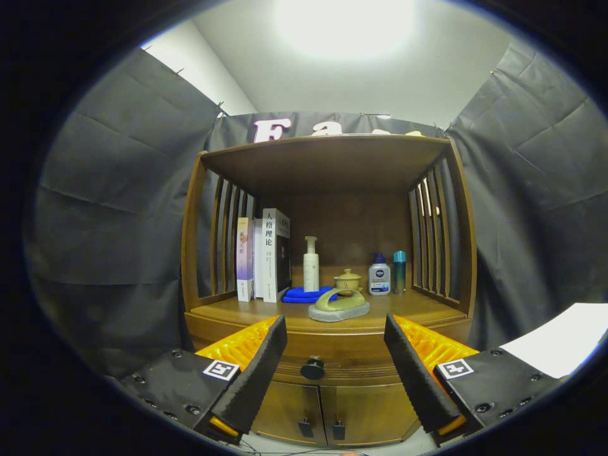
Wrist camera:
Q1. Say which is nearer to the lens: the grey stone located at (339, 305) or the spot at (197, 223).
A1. The grey stone located at (339, 305), I think.

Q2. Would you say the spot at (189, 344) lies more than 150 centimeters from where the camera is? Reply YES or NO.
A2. NO

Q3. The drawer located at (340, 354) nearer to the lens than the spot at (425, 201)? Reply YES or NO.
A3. YES

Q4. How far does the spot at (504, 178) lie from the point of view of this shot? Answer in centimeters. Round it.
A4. It's 70 centimeters away.

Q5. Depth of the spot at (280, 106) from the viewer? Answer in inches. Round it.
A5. It's 80 inches away.

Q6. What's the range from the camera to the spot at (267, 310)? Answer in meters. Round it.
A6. 0.41 meters, roughly.

